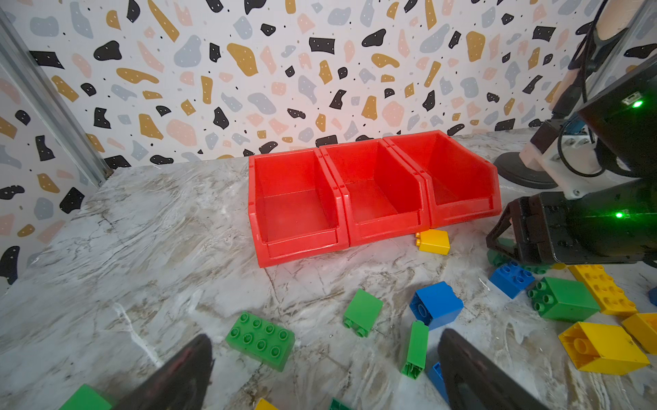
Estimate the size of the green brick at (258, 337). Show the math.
Physical size ≈ 6.7 cm
Opposite edges: (233, 325), (289, 353)
Apparent size = √((289 - 233)² + (353 - 325)²) = 63 px
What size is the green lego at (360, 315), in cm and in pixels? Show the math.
Physical size ≈ 4.1 cm
Opposite edges: (353, 329), (371, 295)
Apparent size = √((371 - 353)² + (329 - 295)²) = 38 px
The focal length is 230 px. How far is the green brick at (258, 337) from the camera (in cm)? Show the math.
Depth = focal length · physical size / apparent size = 230 · 6.7 / 63 = 24.5 cm
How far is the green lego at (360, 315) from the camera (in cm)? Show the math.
Depth = focal length · physical size / apparent size = 230 · 4.1 / 38 = 24.8 cm
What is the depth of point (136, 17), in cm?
39.1
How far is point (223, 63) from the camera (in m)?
0.452
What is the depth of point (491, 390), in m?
0.063
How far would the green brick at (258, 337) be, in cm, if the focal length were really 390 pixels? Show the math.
Depth = focal length · physical size / apparent size = 390 · 6.7 / 63 = 41.5 cm
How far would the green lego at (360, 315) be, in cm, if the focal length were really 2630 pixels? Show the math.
Depth = focal length · physical size / apparent size = 2630 · 4.1 / 38 = 283.8 cm
